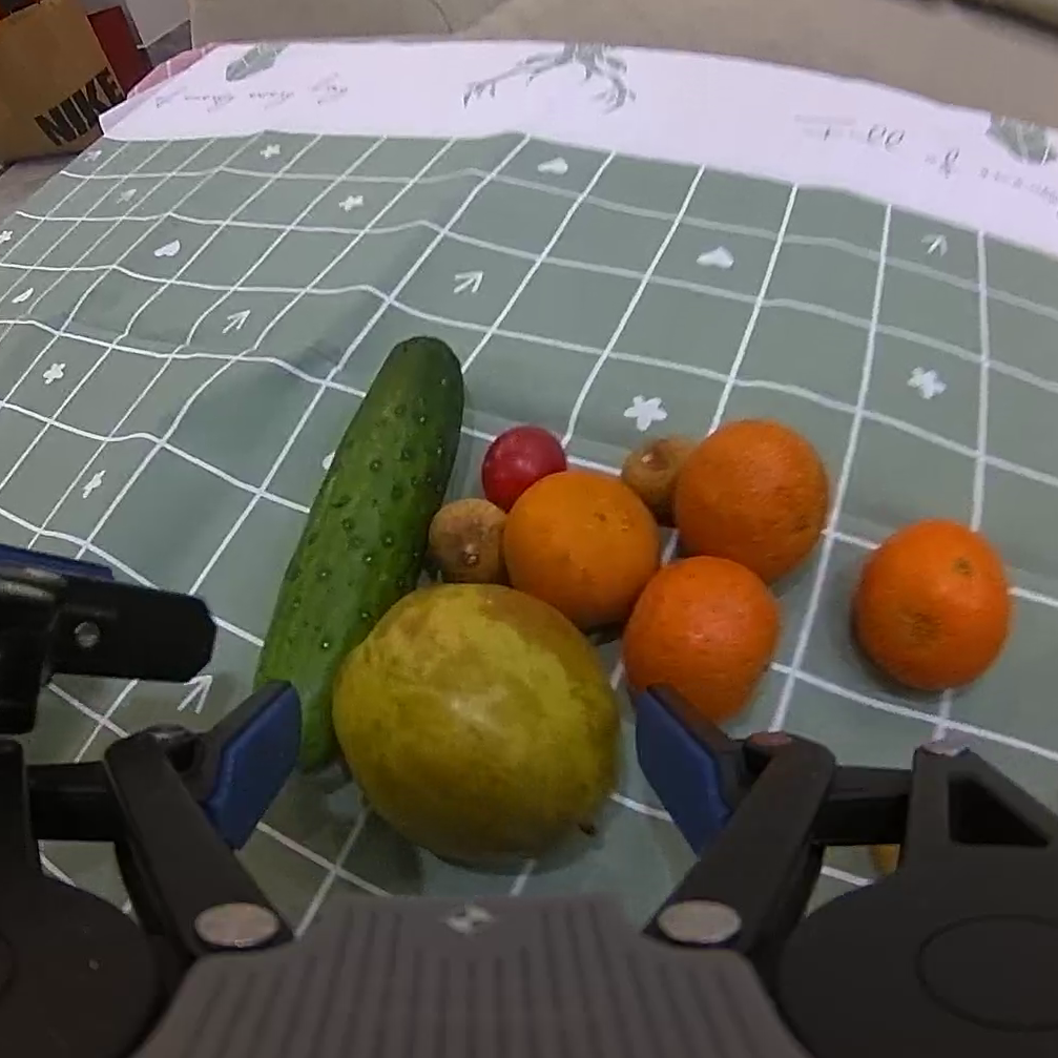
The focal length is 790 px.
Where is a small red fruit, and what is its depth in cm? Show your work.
Location: (525, 454)
Edges: (482, 488), (555, 436)
Apparent size = sqrt((555 - 482)^2 + (488 - 436)^2) = 90 px
Real size: about 2.8 cm
Distance = focal length * real size / apparent size = 790 * 2.8 / 90 = 24.6 cm
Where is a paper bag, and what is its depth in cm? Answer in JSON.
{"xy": [36, 84], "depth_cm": 140.4}
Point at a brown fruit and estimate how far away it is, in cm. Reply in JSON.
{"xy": [654, 463], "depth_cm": 22.9}
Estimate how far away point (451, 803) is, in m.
0.16
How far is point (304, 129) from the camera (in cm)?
45.0
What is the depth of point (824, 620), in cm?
20.9
